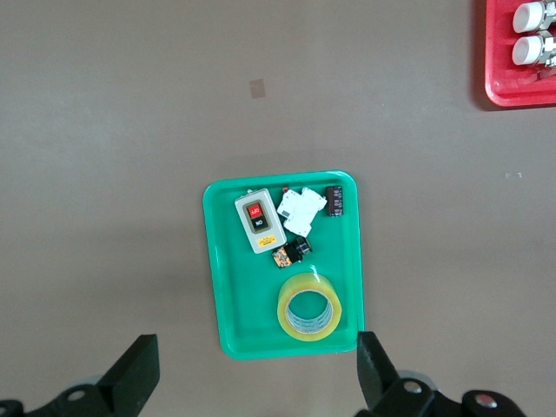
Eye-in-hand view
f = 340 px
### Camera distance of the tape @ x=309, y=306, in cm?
The tape @ x=309, y=306 sits about 63.2 cm away.

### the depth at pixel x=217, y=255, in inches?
About 23.4 in from the camera.

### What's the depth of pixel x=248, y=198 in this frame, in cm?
Roughly 55.8 cm.

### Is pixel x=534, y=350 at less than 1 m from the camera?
yes

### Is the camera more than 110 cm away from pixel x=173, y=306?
no

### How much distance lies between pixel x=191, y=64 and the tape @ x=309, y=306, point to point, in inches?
About 18.8 in.

